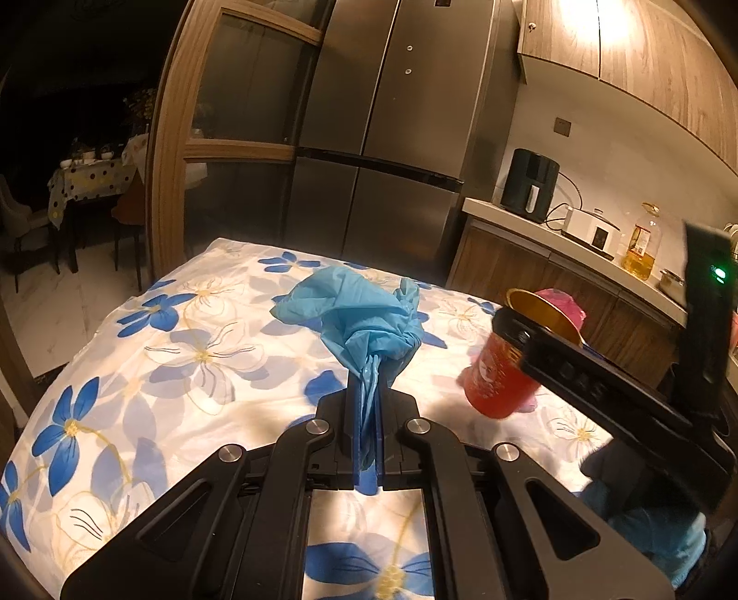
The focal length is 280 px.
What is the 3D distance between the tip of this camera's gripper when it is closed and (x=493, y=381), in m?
0.101

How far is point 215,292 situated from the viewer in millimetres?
310

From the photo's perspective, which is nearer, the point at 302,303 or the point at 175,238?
the point at 302,303

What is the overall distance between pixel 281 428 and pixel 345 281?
0.123m

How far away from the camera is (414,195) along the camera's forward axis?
33.86 inches

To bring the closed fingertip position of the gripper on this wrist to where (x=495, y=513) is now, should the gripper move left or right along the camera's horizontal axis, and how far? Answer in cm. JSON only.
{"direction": "right", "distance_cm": 3.2}

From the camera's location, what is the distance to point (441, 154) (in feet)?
2.524

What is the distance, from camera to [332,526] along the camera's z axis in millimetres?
126

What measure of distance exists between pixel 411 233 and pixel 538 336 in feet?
2.774

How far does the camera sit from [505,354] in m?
0.165

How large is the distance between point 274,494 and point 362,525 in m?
0.122

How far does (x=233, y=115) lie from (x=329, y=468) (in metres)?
1.215

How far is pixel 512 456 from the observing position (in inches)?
2.38

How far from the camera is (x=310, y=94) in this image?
3.113ft

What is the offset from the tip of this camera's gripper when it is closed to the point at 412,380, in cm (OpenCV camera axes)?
(4.4, 4.0, 13.3)

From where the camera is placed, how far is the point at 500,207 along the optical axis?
1.165 m

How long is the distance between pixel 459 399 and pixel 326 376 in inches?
5.04

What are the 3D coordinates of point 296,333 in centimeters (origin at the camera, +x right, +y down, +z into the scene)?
(-7.2, 3.2, 28.5)

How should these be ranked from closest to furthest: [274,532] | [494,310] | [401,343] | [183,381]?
[274,532]
[401,343]
[183,381]
[494,310]

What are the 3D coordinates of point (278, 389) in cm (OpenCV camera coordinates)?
(-7.0, 7.0, 21.3)

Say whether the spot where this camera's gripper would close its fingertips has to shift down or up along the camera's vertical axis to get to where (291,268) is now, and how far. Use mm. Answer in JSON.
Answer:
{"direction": "up", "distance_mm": 86}

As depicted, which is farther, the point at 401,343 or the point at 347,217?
the point at 347,217

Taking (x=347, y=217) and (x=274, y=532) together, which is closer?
(x=274, y=532)

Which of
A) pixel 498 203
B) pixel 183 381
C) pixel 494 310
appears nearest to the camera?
pixel 183 381

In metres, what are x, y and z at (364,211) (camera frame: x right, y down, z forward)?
(-0.008, -0.321, 0.975)

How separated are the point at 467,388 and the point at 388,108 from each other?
0.935 meters

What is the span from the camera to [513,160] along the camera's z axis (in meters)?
1.038
